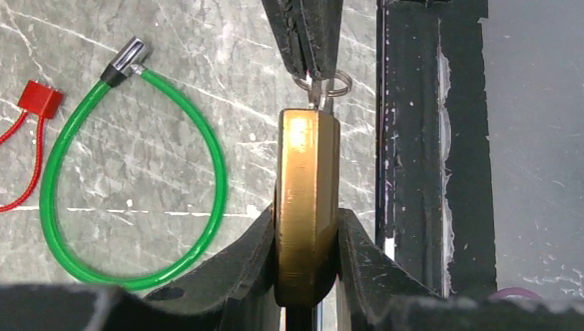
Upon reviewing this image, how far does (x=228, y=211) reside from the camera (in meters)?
0.46

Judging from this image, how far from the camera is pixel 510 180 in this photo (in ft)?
1.48

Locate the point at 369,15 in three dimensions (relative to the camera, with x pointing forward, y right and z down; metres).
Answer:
(0.499, 0.092, -0.176)

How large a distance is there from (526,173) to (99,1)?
0.52m

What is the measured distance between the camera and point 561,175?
45.1cm

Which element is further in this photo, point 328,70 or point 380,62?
point 380,62

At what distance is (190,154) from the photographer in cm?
46.9

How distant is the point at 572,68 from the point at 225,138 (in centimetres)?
41.0

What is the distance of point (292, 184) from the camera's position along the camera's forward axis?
9.8cm

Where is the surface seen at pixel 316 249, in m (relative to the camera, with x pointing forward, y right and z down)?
(0.099, 0.006, 0.019)

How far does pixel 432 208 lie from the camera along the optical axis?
44.8 centimetres

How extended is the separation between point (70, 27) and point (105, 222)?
22.4 cm

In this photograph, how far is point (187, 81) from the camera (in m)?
0.49

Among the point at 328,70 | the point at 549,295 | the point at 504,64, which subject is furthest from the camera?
the point at 504,64

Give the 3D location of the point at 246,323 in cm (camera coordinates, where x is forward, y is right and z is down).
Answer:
(8.6, -0.9, 3.1)

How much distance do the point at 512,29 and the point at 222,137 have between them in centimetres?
36.1

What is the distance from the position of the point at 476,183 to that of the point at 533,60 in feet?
0.55

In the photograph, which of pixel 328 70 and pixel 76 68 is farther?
pixel 76 68

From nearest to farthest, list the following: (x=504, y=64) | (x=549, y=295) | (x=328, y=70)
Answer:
(x=328, y=70) → (x=549, y=295) → (x=504, y=64)

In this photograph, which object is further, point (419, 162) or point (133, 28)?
point (133, 28)

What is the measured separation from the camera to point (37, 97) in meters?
0.46

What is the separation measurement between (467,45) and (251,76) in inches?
9.95

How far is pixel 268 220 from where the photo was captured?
126mm
